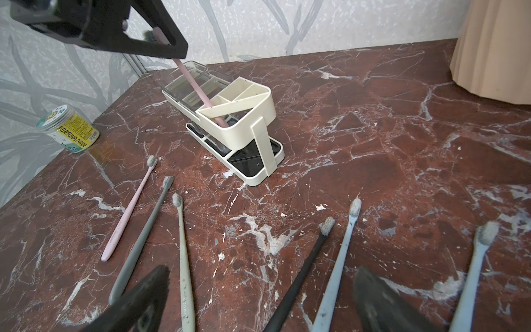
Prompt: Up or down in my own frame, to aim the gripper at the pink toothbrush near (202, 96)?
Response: In the gripper's own frame, pointing straight at the pink toothbrush near (202, 96) requires the gripper to move up.

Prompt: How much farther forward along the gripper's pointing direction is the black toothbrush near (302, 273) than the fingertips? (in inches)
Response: Only counting the approach direction, the black toothbrush near (302, 273) is forward of the fingertip plane by 2.9 inches.

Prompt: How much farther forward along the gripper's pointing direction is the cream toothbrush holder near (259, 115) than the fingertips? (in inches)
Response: Only counting the approach direction, the cream toothbrush holder near (259, 115) is forward of the fingertip plane by 6.5 inches.

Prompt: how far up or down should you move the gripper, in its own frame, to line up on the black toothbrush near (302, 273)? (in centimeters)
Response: The gripper's vertical error to the black toothbrush near (302, 273), expressed in its own frame, is 10.3 centimeters down.

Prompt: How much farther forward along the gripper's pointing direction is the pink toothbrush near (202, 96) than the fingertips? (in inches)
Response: Only counting the approach direction, the pink toothbrush near (202, 96) is forward of the fingertip plane by 7.3 inches.

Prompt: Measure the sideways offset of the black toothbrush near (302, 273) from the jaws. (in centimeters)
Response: The side offset from the fingertips to the black toothbrush near (302, 273) works out to 4.7 centimeters right.

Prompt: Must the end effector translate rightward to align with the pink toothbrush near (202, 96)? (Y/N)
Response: N

